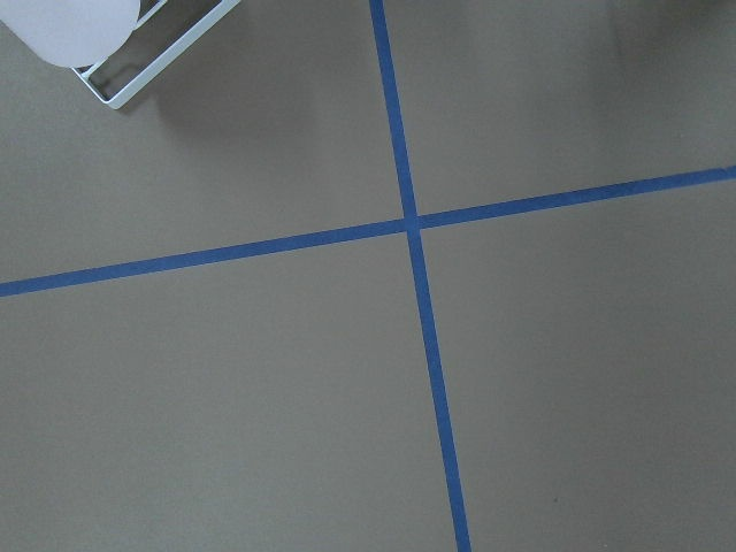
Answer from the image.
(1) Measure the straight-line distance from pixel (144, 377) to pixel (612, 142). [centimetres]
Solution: Approximately 38.8 cm
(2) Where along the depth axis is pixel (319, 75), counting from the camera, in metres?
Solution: Approximately 0.396 m
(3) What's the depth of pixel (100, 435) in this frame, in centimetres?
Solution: Approximately 39.9 cm
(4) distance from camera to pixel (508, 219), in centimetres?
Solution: Approximately 39.4 cm
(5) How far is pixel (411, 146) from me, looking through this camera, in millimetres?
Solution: Approximately 395 mm
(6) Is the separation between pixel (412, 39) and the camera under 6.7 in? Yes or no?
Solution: No
